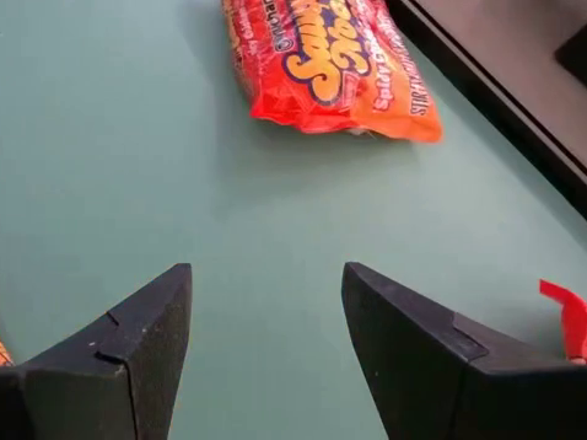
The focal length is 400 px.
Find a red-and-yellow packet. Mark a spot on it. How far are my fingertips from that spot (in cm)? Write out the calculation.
Where the fingertips would meet: at (279, 288), depth ≈ 10.9 cm
Red-and-yellow packet: at (324, 65), depth ≈ 21.2 cm
Forward = object depth − fingertip depth = 21.2 − 10.9 = 10.3 cm
Right of the fingertips ≈ 3.4 cm
Down from the fingertips ≈ -10.0 cm
Total distance = √(forward² + right² + down²) = √(10.3² + 3.4² + (-10.0)²) = 14.8 cm
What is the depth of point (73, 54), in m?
0.224
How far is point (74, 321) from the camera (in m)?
0.162
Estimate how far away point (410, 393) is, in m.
0.077
